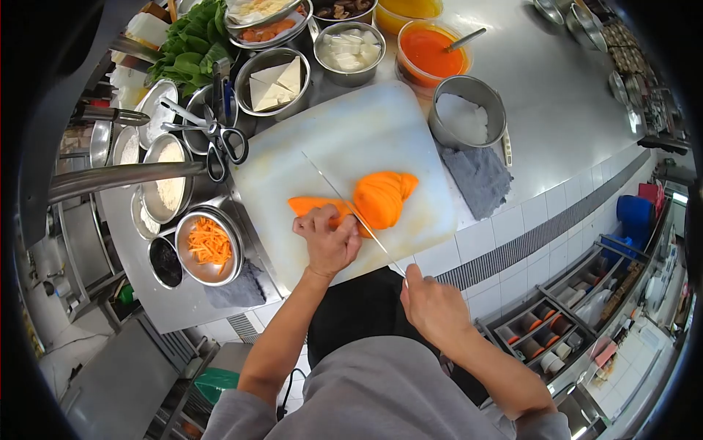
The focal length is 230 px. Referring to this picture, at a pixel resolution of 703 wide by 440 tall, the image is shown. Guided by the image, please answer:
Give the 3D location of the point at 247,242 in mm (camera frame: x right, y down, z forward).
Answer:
(-253, 18, 467)

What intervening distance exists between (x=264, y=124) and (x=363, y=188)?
262 millimetres

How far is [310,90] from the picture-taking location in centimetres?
37.7

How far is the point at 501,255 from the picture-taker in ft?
4.647

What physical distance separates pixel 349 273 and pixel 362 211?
0.134 metres

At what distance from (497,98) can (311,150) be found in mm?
360

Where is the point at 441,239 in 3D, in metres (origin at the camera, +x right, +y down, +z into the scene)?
(0.172, 0.010, 0.447)

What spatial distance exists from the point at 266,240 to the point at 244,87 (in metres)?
0.304

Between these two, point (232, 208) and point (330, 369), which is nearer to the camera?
point (330, 369)

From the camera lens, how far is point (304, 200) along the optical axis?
381 millimetres

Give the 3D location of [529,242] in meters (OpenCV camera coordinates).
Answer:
(1.405, 0.057, 1.463)

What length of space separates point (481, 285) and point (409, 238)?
132.0cm

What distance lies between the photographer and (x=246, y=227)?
45.9 centimetres

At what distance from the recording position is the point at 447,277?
1.451m

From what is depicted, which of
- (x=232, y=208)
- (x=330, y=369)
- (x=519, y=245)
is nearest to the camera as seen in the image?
(x=330, y=369)

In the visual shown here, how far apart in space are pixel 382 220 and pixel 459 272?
4.134ft

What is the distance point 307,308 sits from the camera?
0.372m

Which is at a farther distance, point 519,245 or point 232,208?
point 519,245

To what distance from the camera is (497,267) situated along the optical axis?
1433 mm

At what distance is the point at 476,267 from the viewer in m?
1.424

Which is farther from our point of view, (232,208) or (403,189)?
(232,208)

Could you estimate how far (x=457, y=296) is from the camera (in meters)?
0.292

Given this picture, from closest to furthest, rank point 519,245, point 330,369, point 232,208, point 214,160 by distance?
point 214,160, point 330,369, point 232,208, point 519,245
